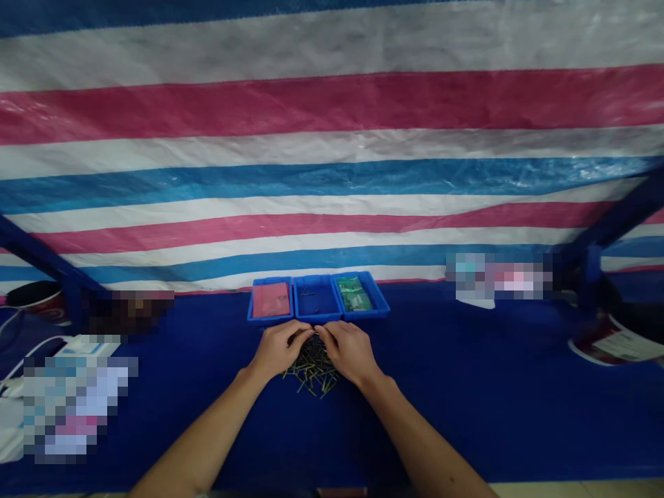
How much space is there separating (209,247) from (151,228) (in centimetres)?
12.2

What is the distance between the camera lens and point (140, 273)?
18.01 inches

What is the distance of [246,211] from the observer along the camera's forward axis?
1.414 feet

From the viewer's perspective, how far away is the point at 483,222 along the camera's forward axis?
0.517 meters

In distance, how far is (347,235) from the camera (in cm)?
51.0

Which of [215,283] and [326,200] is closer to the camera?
[326,200]

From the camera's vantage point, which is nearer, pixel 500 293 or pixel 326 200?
pixel 326 200

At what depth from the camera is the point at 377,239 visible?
52.8 cm

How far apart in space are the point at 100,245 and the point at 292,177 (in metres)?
0.447

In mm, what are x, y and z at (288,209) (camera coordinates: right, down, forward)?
(-89, -108, 435)

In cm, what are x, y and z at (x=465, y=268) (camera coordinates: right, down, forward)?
(28.2, 5.5, 51.0)

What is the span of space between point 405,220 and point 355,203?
11.6 centimetres

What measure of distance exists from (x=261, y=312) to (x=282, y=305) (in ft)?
0.164

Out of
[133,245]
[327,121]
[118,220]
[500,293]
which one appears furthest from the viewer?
[500,293]

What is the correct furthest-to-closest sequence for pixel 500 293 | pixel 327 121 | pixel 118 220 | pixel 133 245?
pixel 500 293 > pixel 133 245 > pixel 118 220 > pixel 327 121

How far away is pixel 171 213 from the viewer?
1.297 feet

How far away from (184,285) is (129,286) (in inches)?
4.94

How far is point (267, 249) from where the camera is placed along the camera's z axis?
494 millimetres

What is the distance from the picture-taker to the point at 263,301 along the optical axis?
469mm

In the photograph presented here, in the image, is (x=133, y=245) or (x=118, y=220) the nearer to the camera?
(x=118, y=220)

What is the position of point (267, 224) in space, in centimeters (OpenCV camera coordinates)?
(-14.6, -7.1, 46.7)

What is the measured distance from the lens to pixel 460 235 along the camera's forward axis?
535 mm

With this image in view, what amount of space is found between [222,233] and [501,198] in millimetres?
549
